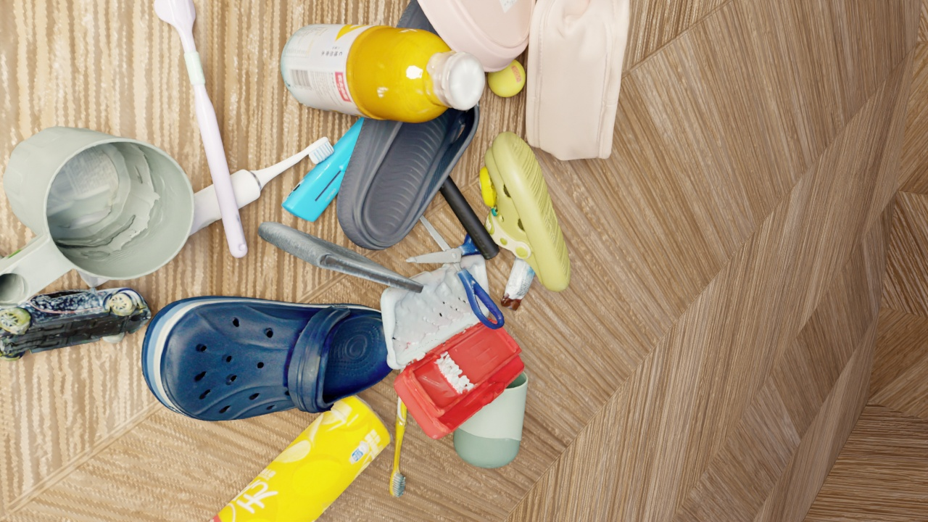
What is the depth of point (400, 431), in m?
0.728
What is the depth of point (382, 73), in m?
0.464
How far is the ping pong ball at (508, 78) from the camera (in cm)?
70.7
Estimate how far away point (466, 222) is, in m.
0.687
